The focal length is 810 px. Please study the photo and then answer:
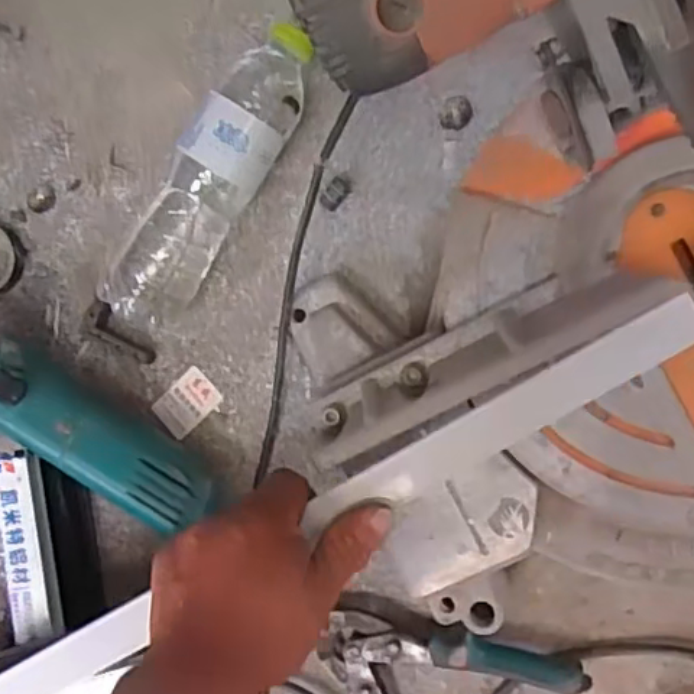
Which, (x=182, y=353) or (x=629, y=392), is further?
(x=182, y=353)

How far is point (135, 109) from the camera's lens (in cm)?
58.8

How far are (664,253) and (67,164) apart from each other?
1.368 feet

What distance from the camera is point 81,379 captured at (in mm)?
588

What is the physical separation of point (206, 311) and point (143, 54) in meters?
0.190

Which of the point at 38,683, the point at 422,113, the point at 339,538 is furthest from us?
the point at 422,113

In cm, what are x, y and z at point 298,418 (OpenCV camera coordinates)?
(-3.5, 5.1, 58.0)

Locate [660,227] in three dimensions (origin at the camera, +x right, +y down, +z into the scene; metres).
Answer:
(0.178, -0.068, 0.464)

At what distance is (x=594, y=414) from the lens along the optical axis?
1.550ft

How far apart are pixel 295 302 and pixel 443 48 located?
0.223m

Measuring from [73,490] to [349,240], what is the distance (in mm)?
272

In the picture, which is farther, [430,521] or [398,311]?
[398,311]

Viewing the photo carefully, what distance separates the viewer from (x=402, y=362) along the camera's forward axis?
47.5 centimetres

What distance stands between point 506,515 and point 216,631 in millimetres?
191

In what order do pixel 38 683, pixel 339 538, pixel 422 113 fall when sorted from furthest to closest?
pixel 422 113 > pixel 38 683 > pixel 339 538

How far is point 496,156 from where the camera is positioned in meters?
0.482

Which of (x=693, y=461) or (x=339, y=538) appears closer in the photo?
(x=339, y=538)

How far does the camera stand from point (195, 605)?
38.0cm

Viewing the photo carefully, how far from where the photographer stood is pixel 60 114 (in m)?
0.596

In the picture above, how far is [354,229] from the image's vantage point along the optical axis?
56.8cm

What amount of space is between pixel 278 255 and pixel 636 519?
0.962 ft

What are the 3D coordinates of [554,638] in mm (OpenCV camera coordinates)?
(141, 198, 553)

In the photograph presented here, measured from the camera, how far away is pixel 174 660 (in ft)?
1.179
